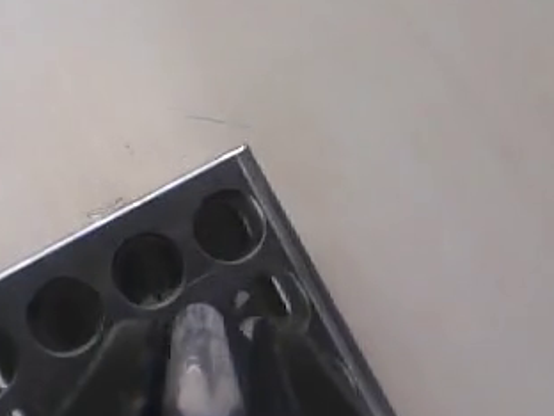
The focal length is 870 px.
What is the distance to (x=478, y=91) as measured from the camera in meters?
0.355

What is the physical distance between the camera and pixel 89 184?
329 mm

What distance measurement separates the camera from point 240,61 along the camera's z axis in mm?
344

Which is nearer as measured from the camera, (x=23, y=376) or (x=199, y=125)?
(x=23, y=376)

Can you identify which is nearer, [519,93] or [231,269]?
[231,269]

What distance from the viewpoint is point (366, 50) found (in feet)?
1.154

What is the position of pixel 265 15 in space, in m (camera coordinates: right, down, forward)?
(-0.005, -0.077, 0.348)

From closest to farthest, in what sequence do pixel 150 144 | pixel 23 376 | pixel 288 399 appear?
1. pixel 288 399
2. pixel 23 376
3. pixel 150 144

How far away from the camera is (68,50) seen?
1.101ft

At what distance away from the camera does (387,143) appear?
348 mm

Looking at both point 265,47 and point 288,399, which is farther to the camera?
point 265,47

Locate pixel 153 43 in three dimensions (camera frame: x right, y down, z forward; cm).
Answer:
(-4.9, -6.5, 34.0)

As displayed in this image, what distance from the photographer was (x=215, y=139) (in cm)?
33.9

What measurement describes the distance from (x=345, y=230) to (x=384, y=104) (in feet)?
0.174

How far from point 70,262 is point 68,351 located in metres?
0.024

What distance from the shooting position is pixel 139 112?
336 mm

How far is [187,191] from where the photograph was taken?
249 millimetres

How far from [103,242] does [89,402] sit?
6.07 inches

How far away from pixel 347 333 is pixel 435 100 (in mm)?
136

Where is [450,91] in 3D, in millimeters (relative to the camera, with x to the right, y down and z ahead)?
(69, -47, 353)

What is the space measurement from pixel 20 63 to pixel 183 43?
0.211 ft

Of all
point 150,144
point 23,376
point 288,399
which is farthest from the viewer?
point 150,144

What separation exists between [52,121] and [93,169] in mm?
25
